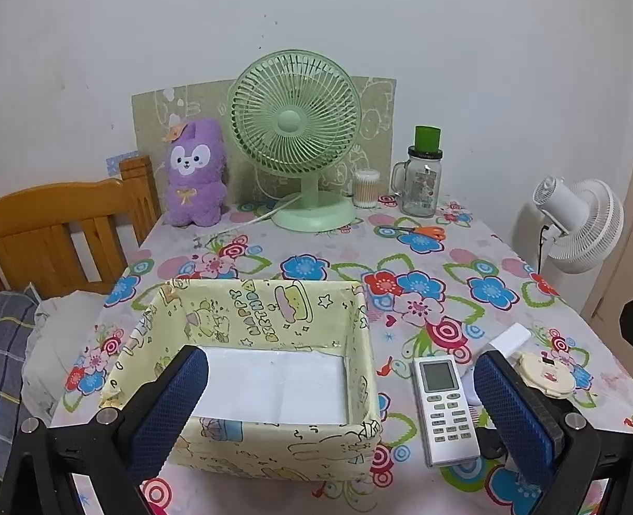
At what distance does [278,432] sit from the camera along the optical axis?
16.7 cm

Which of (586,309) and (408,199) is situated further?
(586,309)

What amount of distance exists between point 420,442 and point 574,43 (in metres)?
1.083

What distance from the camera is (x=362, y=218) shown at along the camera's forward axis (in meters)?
0.641

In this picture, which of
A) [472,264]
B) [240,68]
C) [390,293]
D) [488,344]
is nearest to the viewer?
[488,344]

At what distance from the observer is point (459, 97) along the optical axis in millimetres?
648

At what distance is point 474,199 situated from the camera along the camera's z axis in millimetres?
798

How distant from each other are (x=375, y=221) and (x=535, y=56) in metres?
0.664

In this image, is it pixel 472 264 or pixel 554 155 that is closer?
pixel 472 264

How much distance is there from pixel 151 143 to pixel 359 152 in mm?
482

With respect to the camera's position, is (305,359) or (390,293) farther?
(390,293)

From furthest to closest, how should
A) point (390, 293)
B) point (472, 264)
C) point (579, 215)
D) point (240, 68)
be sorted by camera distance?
point (579, 215), point (240, 68), point (472, 264), point (390, 293)

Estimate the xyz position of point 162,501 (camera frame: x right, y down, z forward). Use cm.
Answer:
(-13.5, 20.4, 18.9)

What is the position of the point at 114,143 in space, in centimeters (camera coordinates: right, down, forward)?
(-47.8, -26.4, 61.0)

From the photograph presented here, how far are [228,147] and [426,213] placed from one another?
450 millimetres

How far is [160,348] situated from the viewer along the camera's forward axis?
0.263m

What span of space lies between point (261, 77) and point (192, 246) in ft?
1.037

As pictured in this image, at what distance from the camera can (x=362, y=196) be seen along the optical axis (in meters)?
0.683

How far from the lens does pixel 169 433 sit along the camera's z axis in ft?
0.257

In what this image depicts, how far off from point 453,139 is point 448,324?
53.3 centimetres

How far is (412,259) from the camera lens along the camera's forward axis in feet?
1.646

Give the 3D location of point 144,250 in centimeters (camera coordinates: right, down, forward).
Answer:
(-32.9, -1.2, 54.9)

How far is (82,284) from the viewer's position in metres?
0.753
